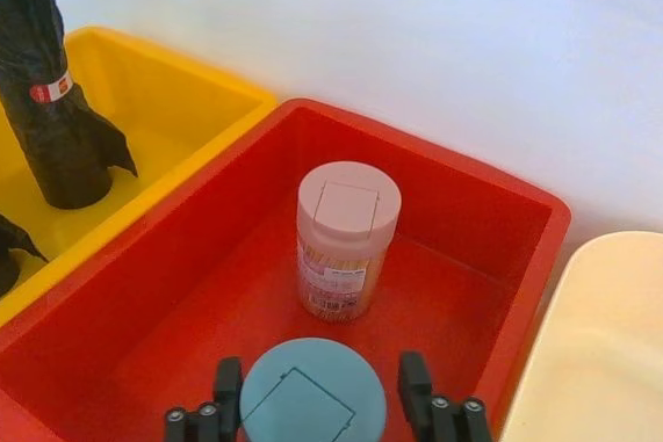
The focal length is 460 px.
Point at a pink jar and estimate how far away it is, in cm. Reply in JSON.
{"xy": [347, 236], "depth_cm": 20.6}
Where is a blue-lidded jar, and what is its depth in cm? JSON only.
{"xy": [307, 422], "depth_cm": 15.3}
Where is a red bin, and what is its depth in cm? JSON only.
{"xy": [458, 195], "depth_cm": 26.4}
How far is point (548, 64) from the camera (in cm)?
21.7
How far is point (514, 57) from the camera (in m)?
0.223
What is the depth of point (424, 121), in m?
0.270
